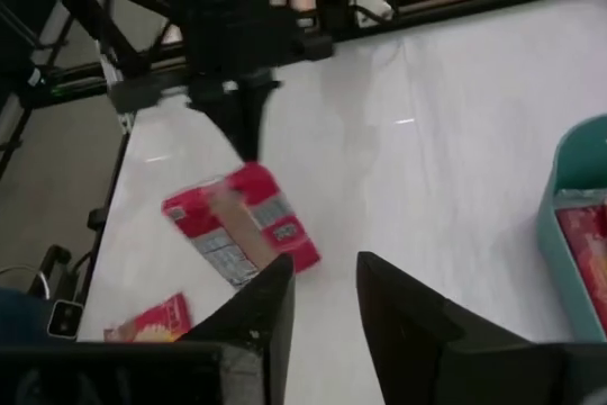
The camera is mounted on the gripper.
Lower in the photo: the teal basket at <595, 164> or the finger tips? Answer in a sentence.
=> The finger tips are lower in the photo.
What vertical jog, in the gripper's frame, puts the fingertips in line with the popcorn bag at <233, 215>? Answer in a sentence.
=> The TCP, moving up or down in gripper coordinates to center on the popcorn bag at <233, 215>, needs to go 72 mm down.
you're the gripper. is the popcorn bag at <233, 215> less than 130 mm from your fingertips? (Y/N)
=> N.
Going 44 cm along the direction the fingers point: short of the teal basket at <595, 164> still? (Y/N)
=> N.
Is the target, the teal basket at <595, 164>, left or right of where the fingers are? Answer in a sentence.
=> Aligning the TCP with the teal basket at <595, 164> requires a shift to the right.
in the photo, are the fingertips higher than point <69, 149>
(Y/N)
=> N.
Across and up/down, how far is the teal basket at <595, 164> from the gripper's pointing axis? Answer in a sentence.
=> In gripper coordinates, pointing the fingers straight at the teal basket at <595, 164> calls for a shift of 267 mm right and 25 mm down.
